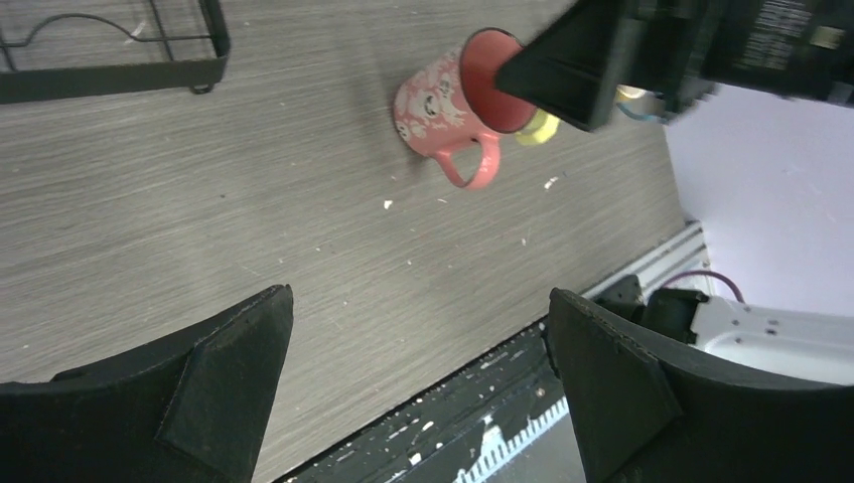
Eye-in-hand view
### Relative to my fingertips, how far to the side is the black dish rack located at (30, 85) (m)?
0.227m left

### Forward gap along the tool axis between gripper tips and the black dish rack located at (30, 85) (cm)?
Approximately 14.9cm

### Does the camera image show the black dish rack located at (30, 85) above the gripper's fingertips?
Yes

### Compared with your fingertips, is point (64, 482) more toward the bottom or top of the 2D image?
Bottom

